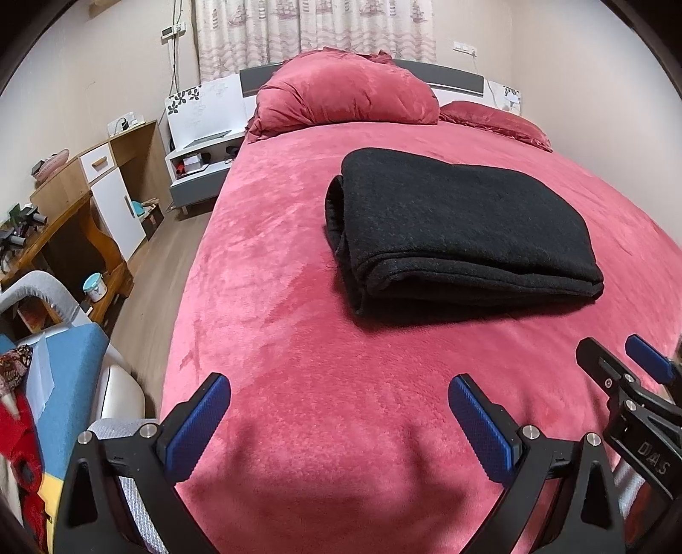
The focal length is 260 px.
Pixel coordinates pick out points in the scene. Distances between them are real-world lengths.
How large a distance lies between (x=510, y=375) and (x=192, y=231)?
1582 millimetres

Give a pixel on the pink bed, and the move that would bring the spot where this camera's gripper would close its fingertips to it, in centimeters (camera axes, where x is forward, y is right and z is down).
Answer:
(298, 340), offset (8.1, -3.3, 0.2)

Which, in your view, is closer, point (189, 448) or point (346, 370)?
point (189, 448)

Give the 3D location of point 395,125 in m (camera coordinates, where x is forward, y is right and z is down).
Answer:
(0.858, 0.226, -0.675)

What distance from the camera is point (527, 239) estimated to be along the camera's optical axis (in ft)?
0.602

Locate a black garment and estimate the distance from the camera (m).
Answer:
[456, 226], 0.183 m

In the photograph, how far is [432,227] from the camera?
0.180 meters

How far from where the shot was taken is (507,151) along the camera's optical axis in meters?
0.670

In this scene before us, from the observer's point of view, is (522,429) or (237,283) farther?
(237,283)

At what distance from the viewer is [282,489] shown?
129mm

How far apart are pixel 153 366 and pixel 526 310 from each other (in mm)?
976

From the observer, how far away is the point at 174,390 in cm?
18.5

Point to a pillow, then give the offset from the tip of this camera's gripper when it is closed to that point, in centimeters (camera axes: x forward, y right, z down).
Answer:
(494,121), offset (85.7, 84.2, -97.7)

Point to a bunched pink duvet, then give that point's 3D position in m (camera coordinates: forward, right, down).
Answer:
[345,94], at (0.818, 0.026, -0.806)

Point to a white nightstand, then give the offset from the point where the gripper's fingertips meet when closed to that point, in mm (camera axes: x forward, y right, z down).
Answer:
(200, 166), offset (1217, -873, -859)

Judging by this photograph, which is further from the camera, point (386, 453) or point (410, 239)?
point (410, 239)

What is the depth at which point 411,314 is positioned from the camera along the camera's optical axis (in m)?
0.221

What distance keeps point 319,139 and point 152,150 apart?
1.585 m

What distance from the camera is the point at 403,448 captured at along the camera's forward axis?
0.145 meters

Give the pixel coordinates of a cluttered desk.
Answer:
[33, 238]

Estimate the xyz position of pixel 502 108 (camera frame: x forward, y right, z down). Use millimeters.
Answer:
(1480, 1415, -1627)

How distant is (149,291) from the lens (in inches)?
38.44

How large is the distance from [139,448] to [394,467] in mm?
141
